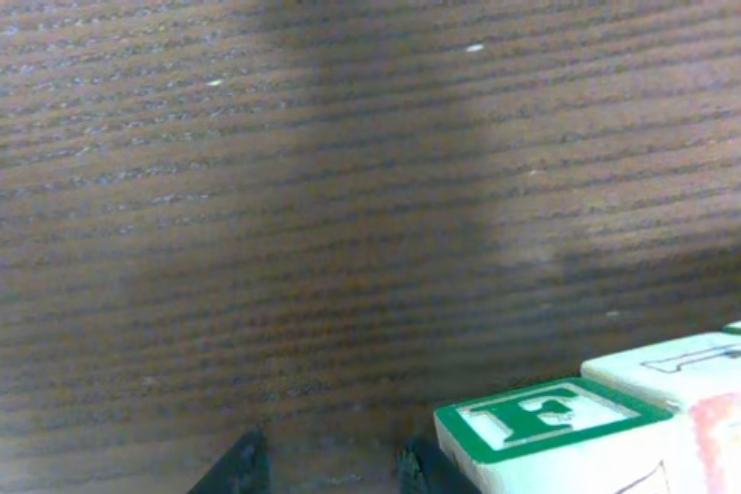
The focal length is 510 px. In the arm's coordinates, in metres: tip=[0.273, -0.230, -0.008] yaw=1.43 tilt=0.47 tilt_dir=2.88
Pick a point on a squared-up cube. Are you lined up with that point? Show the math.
Squared-up cube: at (560, 445)
Spot straight below the gripper: (332, 457)
Error right in the image ≈ 0.031 m
Error up in the image ≈ 0.011 m
Image right, in the arm's axes = (cos(yaw), sin(yaw)) = (cos(1.43), sin(1.43)) = (0.140, 0.990)
Image up, in the arm's axes = (-sin(yaw), cos(yaw)) = (-0.990, 0.140)
Move = error right × image right + error up × image up = 0.031 × (0.140, 0.990) + 0.011 × (-0.990, 0.140) = (-0.007, 0.032) m
Goal = tip + move = (0.273, -0.230) + (-0.007, 0.032) = (0.266, -0.198) m
Distance to move = √((-0.007)² + 0.032²) = 0.033 m
Lined up (within 0.02 m)? 0.033 ≥ 0.02, so no
